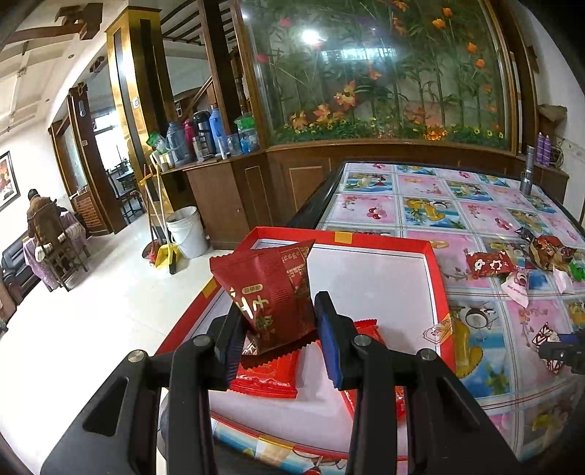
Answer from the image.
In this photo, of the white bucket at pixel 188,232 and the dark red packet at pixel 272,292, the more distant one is the white bucket.
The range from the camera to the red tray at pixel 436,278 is 213 millimeters.
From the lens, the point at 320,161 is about 1354 millimeters away.
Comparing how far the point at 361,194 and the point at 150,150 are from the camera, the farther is the point at 150,150.
